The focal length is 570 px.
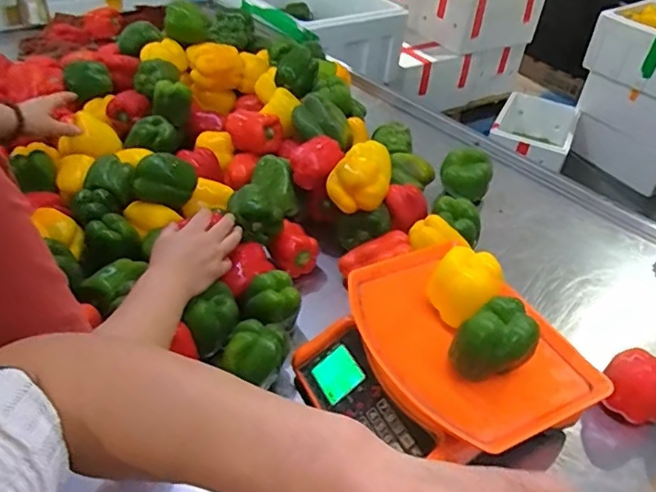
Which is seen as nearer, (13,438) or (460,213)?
(13,438)

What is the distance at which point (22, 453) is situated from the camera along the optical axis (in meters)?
0.276

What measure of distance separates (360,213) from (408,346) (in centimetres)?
31.2

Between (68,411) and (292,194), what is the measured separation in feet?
2.353

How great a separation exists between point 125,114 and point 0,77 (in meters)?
0.354

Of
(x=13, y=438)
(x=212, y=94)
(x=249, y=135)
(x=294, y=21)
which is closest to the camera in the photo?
(x=13, y=438)

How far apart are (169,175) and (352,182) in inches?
11.73

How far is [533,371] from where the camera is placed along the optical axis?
2.131ft

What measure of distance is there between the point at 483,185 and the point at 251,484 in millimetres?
909

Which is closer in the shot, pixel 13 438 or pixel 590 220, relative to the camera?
pixel 13 438

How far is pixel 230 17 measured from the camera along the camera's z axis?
55.37 inches

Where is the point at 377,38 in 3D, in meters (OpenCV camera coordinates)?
(0.162, -0.681, 1.868)

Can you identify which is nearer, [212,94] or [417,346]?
[417,346]

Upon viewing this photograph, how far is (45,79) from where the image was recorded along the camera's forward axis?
121.3 cm

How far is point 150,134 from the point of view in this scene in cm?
107.1

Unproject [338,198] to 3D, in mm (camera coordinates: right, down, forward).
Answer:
(17, -74, 884)

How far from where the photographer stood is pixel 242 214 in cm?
84.1

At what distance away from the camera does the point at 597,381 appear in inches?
24.93

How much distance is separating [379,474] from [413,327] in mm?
428

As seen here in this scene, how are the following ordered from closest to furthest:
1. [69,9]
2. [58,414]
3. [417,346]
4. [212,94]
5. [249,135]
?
[58,414], [417,346], [249,135], [212,94], [69,9]

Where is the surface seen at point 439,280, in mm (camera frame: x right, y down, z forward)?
(131, 40, 666)

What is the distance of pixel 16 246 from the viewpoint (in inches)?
14.43

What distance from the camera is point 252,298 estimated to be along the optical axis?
0.768m
